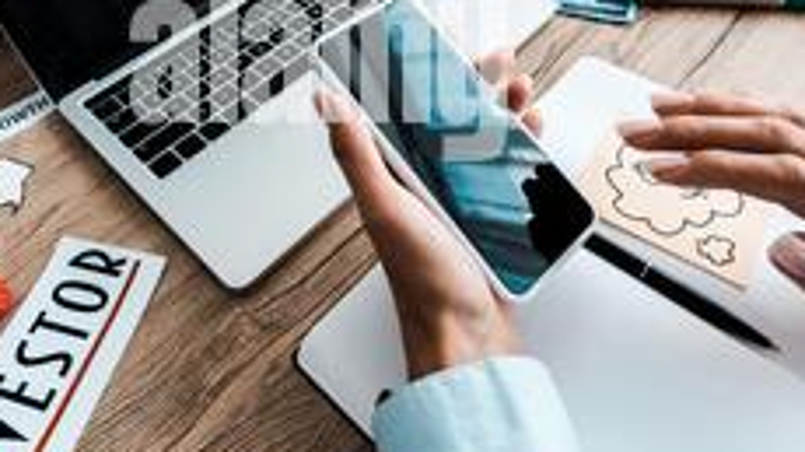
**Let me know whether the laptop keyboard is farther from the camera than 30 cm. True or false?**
True

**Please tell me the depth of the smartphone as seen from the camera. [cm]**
~39.0 cm

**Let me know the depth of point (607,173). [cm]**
~40.9 cm

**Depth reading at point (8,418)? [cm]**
~34.6 cm

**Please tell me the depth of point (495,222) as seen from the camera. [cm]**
~36.4 cm

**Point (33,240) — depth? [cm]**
~41.3 cm

